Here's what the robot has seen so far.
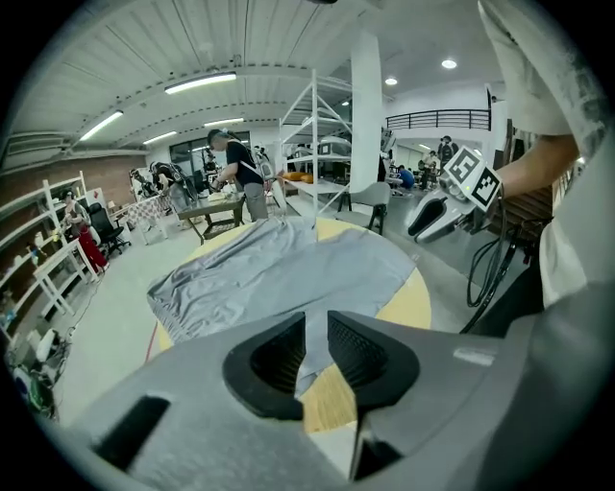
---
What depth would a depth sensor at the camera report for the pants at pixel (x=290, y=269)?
~11.8 inches
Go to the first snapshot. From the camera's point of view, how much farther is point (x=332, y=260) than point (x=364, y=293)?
~3.3 inches
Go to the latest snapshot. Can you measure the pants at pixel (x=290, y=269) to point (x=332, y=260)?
~3.9 inches
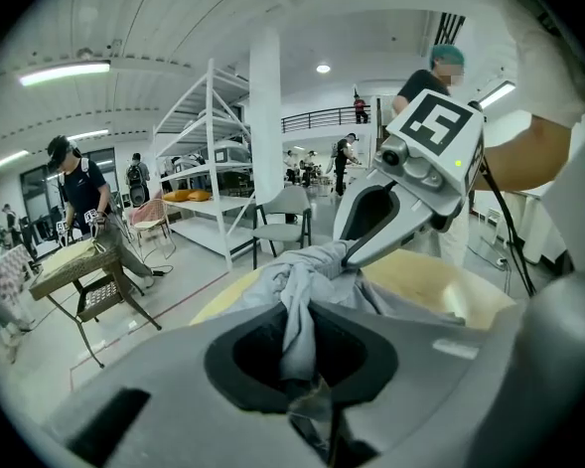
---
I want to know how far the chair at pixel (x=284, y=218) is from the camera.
~69.2 inches
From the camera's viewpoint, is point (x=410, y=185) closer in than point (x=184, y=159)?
yes
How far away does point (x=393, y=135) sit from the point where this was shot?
~4.5 inches
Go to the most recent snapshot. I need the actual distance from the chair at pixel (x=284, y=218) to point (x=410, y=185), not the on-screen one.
~65.3 inches
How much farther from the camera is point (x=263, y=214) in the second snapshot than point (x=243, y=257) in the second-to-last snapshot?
42.0 inches
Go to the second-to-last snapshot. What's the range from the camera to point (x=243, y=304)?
~8.6 inches
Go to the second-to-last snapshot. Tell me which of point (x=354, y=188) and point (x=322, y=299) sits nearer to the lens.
point (x=322, y=299)
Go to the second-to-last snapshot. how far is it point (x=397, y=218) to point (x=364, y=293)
~85.0 inches
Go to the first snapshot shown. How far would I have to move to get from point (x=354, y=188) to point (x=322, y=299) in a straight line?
~65.3 inches
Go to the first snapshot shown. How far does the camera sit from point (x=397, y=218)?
~78.4 inches
